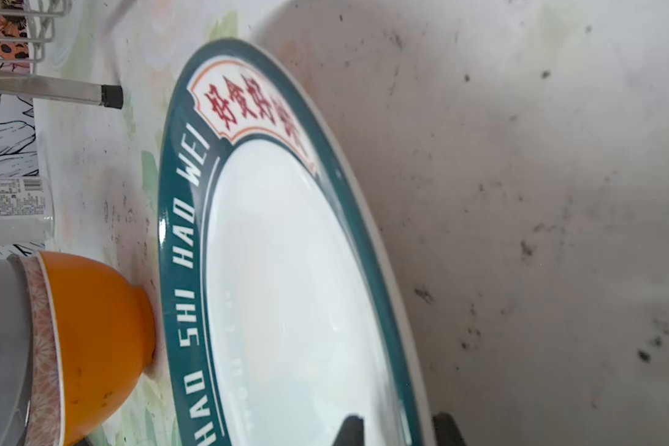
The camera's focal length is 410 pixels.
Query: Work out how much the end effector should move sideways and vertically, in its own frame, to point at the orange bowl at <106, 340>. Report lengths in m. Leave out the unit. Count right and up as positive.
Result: -0.170, -0.092
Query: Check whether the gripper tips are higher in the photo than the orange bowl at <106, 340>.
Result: no
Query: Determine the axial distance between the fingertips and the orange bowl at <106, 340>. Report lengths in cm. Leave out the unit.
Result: 12.6
